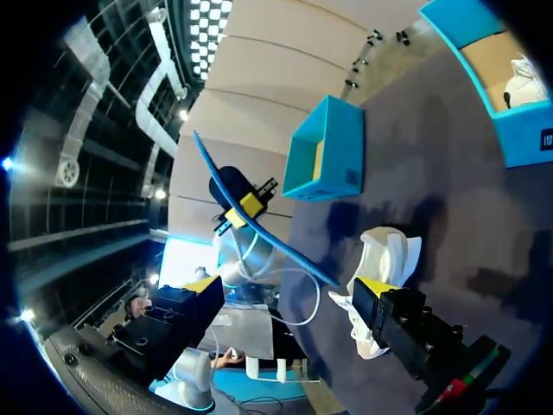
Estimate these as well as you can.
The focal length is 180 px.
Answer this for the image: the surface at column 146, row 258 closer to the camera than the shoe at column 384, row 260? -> no
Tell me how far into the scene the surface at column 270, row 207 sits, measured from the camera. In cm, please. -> The surface at column 270, row 207 sits about 203.7 cm away.
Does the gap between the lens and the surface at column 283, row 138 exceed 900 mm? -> yes
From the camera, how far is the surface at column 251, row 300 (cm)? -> About 213.9 cm from the camera.
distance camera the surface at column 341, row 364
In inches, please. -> Maybe 14.9 in.
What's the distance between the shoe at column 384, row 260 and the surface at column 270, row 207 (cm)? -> Somewhere around 176.0 cm.
